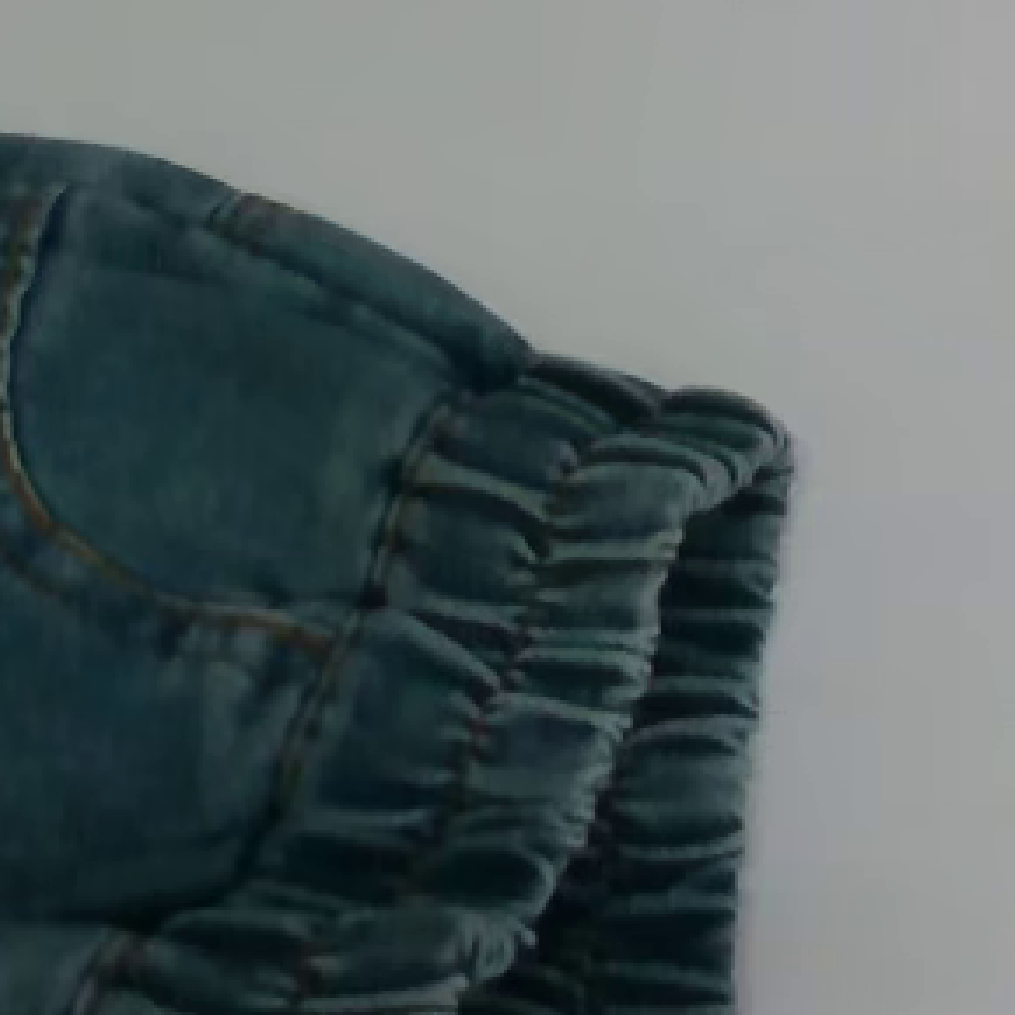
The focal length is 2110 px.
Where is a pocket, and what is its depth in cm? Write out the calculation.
Location: (183, 421)
Opposite edges: (85, 606), (246, 245)
Apparent size = √((246 − 85)² + (606 − 245)²) = 395 px
Actual size ≈ 6.4 cm
Depth = focal length × actual size ÷ apparent size = 2110 × 6.4 ÷ 395 = 34.2 cm
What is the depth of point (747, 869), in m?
0.29
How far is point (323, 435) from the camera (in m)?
0.32
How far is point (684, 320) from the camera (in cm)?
33.8
